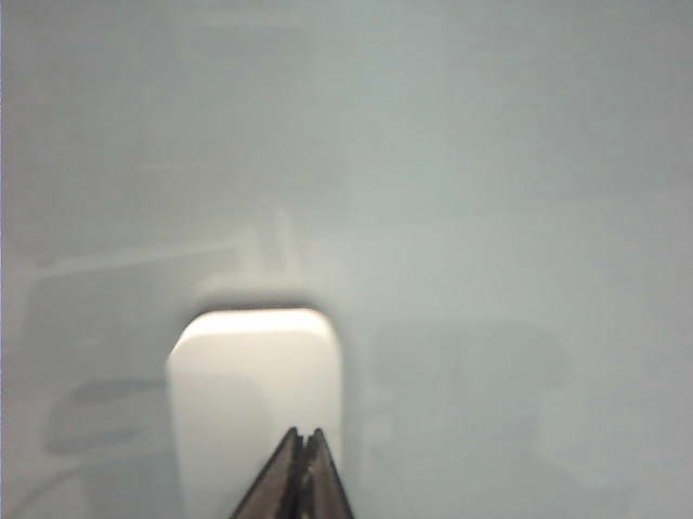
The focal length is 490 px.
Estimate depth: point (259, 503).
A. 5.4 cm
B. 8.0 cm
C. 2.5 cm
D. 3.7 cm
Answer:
B. 8.0 cm
